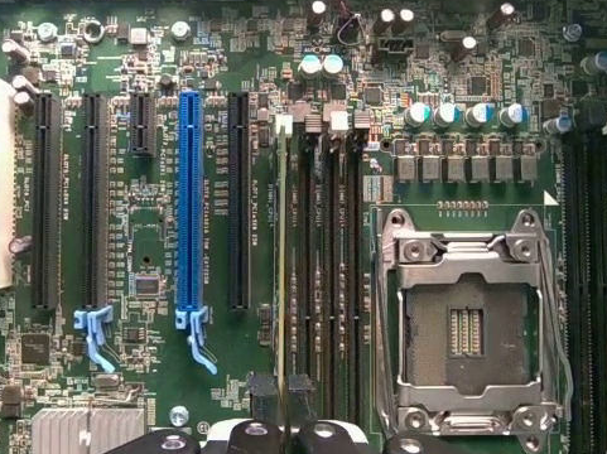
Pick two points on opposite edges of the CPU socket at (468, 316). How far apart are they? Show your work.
Actual size ≈ 8.4 cm
Opposite edges: (467, 435), (469, 232)
Size in pixels = √((469 − 467)² + (435 − 232)²) = 203 px
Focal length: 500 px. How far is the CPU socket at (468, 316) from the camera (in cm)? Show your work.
Depth = focal length × actual size / size in pixels = 500 × 8.4 / 203 = 20.7 cm
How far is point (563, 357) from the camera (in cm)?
20.8
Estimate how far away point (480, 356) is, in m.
0.208
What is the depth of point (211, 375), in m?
0.211
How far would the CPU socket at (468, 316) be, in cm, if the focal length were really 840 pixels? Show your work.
Depth = focal length × actual size / size in pixels = 840 × 8.4 / 203 = 34.8 cm
